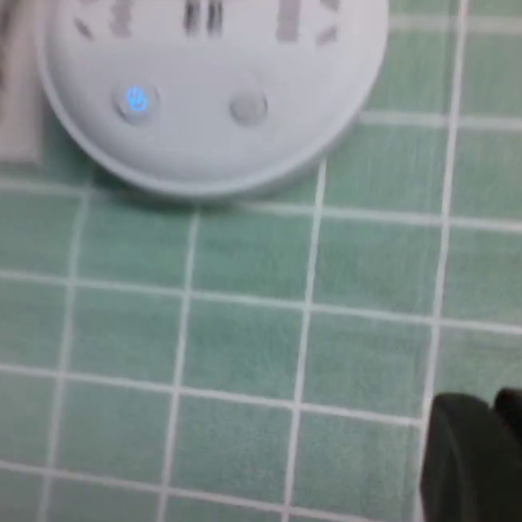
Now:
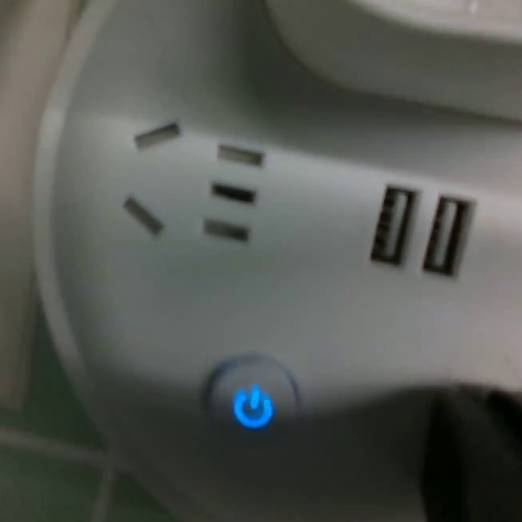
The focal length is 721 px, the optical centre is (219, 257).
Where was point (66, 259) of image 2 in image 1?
[50, 55]
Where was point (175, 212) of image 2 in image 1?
[96, 23]
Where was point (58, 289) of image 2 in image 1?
[47, 70]
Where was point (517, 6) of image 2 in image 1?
out of view
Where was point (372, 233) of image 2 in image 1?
[182, 18]
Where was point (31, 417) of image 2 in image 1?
[43, 174]
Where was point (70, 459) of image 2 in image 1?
[64, 194]
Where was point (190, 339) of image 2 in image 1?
[107, 79]
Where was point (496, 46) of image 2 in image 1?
out of view
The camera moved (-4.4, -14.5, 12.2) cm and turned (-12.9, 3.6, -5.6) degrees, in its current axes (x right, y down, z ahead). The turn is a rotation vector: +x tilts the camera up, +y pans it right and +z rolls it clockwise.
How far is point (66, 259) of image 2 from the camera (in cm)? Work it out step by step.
Match in image 1: (50, 55)
Lens distortion: small
Without the rotation = (50, 55) rotated by (12.9, -3.6, 5.6) degrees = (13, -161)
Shift in y = -161 - 259 = -420 px
Pixels from centre = -161 - 257 = -418 px
Depth = (focal length × move down - pixels from centre × move ahead) / shift = (721 × (-14.5) - (-418) × 12.2) / (-420) = (-10454.5 - (-5099.6)) / (-420) = -5354.9 / (-420) = 12.7 cm
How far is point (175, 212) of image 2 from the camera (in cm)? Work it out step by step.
Match in image 1: (96, 23)
Lens distortion: small
Without the rotation = (96, 23) rotated by (12.9, -3.6, 5.6) degrees = (67, -194)
Shift in y = -194 - 212 = -406 px
Pixels from centre = -194 - 257 = -451 px
Depth = (focal length × move down - pixels from centre × move ahead) / shift = (721 × (-14.5) - (-451) × 12.2) / (-406) = (-10454.5 - (-5502.2)) / (-406) = -4952.3 / (-406) = 12.2 cm
